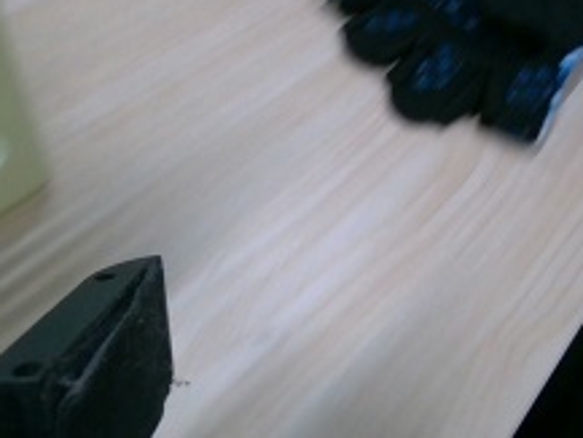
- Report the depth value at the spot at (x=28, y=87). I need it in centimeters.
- I'd say 17.3 cm.
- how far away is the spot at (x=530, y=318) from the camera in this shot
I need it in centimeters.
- Around 14.5 cm.
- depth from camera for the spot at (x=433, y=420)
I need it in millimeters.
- I'd say 127 mm.
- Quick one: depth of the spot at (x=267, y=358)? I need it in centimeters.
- That's 13.3 cm.
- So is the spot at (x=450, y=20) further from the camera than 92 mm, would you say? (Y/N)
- Y
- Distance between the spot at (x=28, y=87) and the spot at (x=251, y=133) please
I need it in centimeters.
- Close to 6.4 cm.
